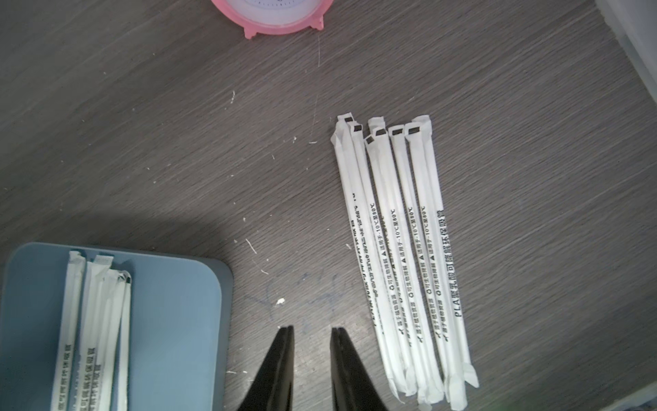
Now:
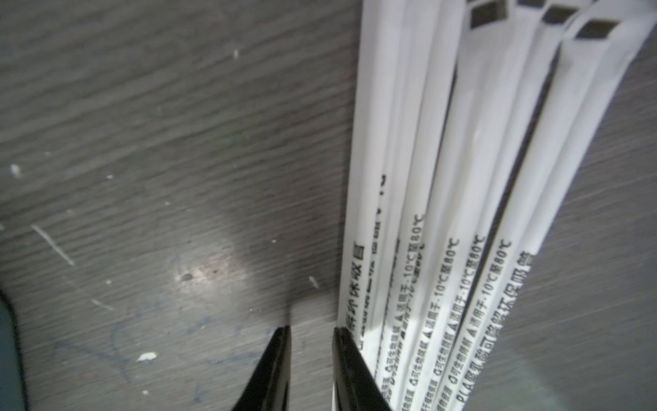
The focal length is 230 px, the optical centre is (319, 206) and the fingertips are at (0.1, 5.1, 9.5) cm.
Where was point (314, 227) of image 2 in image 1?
[342, 220]
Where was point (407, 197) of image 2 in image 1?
[365, 198]
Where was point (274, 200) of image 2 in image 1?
[325, 212]
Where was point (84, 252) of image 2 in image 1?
[260, 247]
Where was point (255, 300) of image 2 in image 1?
[325, 260]
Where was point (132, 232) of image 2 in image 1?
[277, 235]
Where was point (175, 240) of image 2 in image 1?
[291, 236]
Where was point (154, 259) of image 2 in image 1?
[284, 246]
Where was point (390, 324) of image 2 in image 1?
[381, 258]
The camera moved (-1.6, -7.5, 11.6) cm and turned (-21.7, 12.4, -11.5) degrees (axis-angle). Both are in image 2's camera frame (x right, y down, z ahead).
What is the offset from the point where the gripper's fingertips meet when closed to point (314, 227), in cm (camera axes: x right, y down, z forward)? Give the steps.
Match in image 1: (342, 220)
Lens distortion: small
With the camera's turn undone = (342, 220) rotated by (21.7, -12.4, 11.5) degrees = (297, 130)
Disparity in y = 130 - 227 = -97 px
Pixels from centre = 130 - 206 = -76 px
Depth = (focal length * move down - pixels from centre * move ahead) / disparity = (230 * (-7.5) - (-76) * 11.6) / (-97) = (-1725 - (-881.6)) / (-97) = -843.4 / (-97) = 8.7 cm
Right of the camera = (x - centre x) * depth / focal length = (314 - 319) * 8.7 / 230 = -0.2 cm
Down from the camera = (y - centre y) * depth / focal length = (227 - 206) * 8.7 / 230 = 0.8 cm
From the fingertips = (right, down, depth) - fingertips = (-0.2, 0.8, 8.7) - (0.1, 5.1, 9.5) = (-0.3, -4.3, -0.8) cm
Between the fingers? no
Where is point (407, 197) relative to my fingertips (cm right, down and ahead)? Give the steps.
Match in image 1: (365, 198)
Lens distortion: small
With the camera's turn undone = (365, 198) rotated by (21.7, -12.4, 11.5) degrees = (326, 112)
Disparity in y = 112 - 197 = -85 px
Pixels from centre = 112 - 206 = -94 px
Depth = (focal length * move down - pixels from centre * move ahead) / disparity = (230 * (-7.5) - (-94) * 11.6) / (-85) = (-1725 - (-1090.4)) / (-85) = -634.6 / (-85) = 7.5 cm
Right of the camera = (x - centre x) * depth / focal length = (407 - 319) * 7.5 / 230 = 2.9 cm
Down from the camera = (y - centre y) * depth / focal length = (197 - 206) * 7.5 / 230 = -0.3 cm
From the fingertips = (right, down, depth) - fingertips = (2.9, -0.3, 7.5) - (0.1, 5.1, 9.5) = (2.8, -5.4, -2.0) cm
Between the fingers? no
